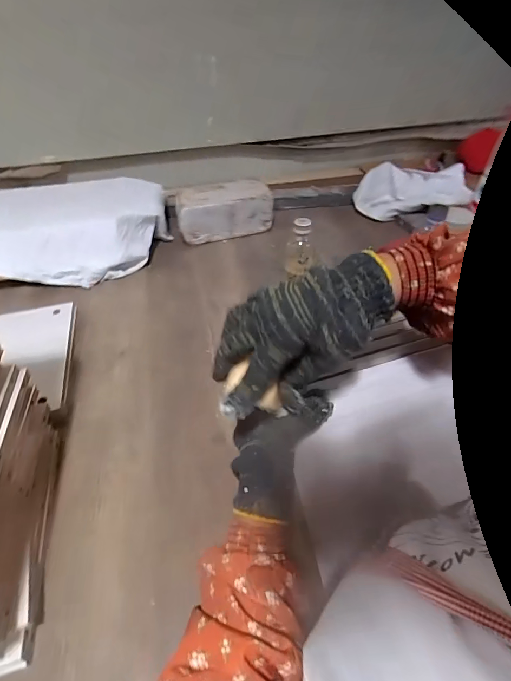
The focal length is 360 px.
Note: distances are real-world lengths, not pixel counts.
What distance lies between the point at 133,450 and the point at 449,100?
1.335 metres

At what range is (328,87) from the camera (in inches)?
39.59

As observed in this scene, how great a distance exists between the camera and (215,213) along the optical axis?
34.47 inches

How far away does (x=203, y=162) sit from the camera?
1.153 meters

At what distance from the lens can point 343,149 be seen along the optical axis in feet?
3.890

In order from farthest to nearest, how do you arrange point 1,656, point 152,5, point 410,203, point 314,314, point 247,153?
point 247,153 → point 410,203 → point 152,5 → point 1,656 → point 314,314

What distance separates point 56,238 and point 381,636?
84.4 centimetres

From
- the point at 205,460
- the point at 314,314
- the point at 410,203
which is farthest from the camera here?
the point at 410,203

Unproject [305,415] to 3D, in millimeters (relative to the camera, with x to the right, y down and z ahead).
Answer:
(45, 67, 323)

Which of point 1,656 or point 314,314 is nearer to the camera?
point 314,314

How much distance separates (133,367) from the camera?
63.4 cm

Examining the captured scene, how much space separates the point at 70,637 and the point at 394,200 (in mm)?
1054

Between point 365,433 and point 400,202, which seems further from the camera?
point 400,202

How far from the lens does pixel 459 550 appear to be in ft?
0.741

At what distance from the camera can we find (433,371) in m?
0.365

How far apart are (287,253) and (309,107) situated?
2.150 feet

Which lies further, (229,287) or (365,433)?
(229,287)

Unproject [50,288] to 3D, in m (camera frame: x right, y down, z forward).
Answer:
(-0.455, -0.115, 0.800)

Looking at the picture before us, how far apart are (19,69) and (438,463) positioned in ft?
4.275

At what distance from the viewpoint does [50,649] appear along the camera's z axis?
0.376 m

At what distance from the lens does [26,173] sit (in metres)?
1.013

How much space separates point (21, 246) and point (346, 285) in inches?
29.89

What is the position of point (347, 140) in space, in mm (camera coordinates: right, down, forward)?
(299, -651, 1172)
